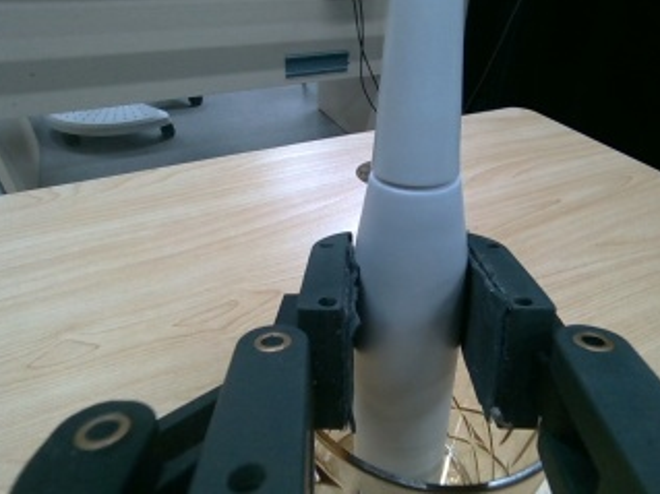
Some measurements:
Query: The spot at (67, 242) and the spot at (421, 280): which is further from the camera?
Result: The spot at (67, 242).
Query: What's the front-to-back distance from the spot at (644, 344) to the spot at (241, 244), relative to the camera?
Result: 6.9 cm.
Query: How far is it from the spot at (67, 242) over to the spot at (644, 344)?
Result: 36.5 cm.
